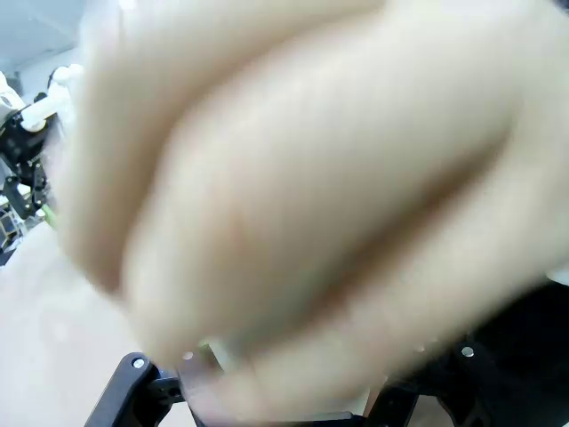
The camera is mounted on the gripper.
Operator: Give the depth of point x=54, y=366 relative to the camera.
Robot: Depth: 26.0 centimeters.
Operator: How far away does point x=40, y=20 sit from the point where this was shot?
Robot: I'd estimate 274.1 centimeters.
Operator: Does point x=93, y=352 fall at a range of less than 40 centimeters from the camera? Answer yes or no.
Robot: Yes.
